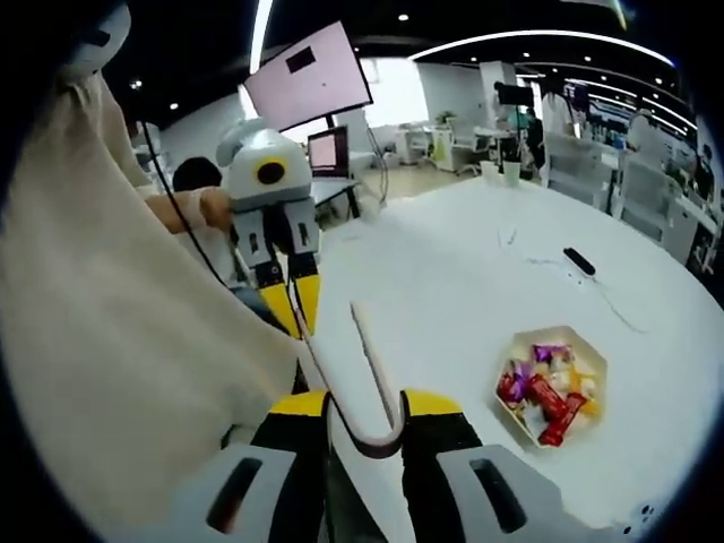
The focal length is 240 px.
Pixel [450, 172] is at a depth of 3.6 m.
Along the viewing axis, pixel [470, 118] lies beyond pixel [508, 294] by 4.0 m.
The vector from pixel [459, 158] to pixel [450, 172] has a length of 0.3 m.
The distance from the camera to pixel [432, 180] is 3.4 m.
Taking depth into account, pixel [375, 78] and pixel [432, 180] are 2.8 m apart.
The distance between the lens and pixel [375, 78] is 3.6 m.
